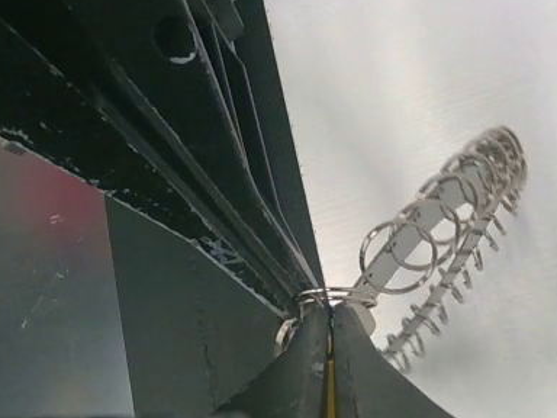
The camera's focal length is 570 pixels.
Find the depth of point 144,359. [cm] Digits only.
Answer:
42.7
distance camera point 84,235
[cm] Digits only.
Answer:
47.3
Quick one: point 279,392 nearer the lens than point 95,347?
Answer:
Yep.
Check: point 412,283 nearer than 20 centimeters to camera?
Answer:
Nope.
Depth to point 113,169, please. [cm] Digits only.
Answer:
12.4
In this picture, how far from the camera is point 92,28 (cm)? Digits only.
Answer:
10.6
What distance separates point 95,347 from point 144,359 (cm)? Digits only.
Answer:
4.7
